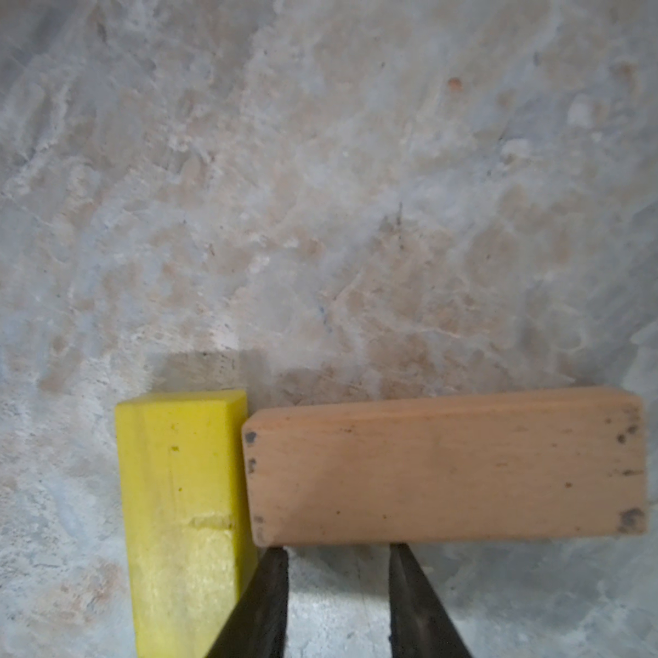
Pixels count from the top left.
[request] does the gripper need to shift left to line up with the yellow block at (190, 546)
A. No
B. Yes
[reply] B
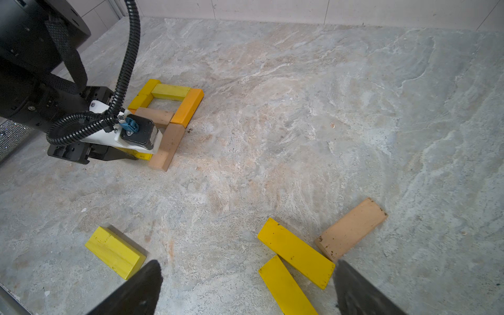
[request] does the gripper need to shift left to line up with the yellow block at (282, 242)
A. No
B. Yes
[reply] A
